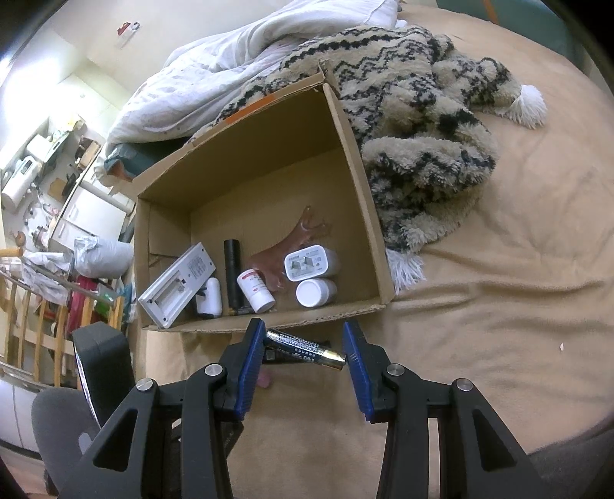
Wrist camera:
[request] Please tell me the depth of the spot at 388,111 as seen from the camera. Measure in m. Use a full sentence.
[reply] The camera's distance to the spot at 388,111 comes out to 0.204 meters.
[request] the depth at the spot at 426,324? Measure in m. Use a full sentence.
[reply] The camera sees the spot at 426,324 at a depth of 0.185 meters.
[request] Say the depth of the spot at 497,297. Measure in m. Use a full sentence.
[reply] The spot at 497,297 has a depth from the camera of 0.157 meters.
